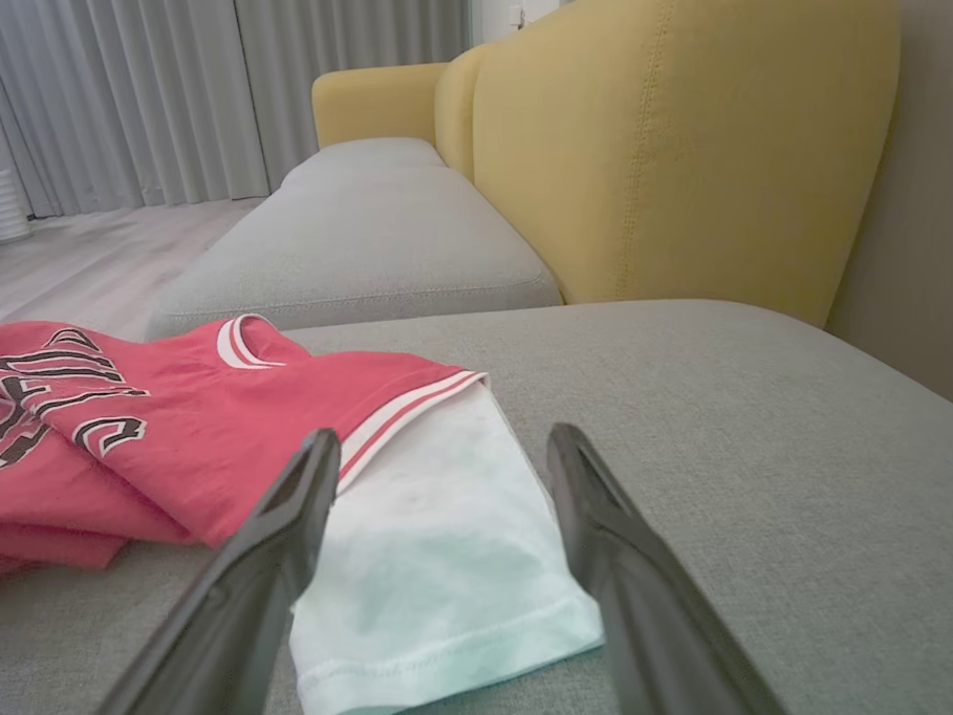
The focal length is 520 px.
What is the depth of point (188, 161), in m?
3.457
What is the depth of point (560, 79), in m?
0.715
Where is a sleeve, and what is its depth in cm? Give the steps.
Position in the image: (436, 569)
Endpoints: (364, 422), (462, 692)
Apparent span = sqrt((462 - 364)^2 + (692 - 422)^2) = 287 px
Actual span: about 11.4 cm
Distance = focal length * actual span / apparent span = 520 * 11.4 / 287 = 20.7 cm
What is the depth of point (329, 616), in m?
0.183
